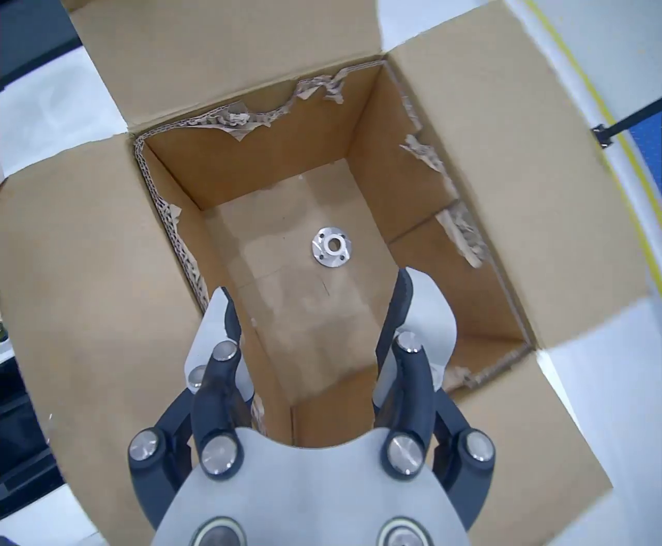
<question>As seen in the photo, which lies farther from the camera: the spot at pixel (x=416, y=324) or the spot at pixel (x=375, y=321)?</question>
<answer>The spot at pixel (x=375, y=321).</answer>
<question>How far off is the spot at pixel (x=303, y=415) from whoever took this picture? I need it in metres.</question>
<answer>Approximately 0.29 meters.</answer>
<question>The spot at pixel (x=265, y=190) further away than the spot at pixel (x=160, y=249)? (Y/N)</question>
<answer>Y.</answer>
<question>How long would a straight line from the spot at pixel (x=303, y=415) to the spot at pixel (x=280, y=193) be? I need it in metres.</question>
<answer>Approximately 0.28 meters.</answer>
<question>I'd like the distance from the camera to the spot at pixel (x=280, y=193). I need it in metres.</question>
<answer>Approximately 0.35 meters.</answer>
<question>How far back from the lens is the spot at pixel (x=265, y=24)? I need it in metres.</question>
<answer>Approximately 0.18 meters.</answer>
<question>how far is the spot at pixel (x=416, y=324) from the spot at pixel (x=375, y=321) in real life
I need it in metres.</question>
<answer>Approximately 0.27 meters.</answer>
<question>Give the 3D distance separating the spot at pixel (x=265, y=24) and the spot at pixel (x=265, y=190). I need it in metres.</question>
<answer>Approximately 0.19 meters.</answer>
